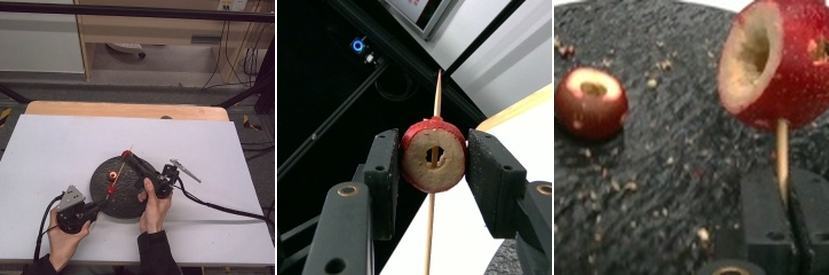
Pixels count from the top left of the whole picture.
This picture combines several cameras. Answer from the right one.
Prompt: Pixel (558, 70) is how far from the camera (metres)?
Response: 0.216

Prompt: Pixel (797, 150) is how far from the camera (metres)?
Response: 0.211

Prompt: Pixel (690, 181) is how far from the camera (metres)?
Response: 0.183

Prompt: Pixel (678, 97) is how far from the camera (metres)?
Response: 0.226

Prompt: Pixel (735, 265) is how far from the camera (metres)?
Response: 0.072

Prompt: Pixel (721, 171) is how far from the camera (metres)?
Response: 0.192

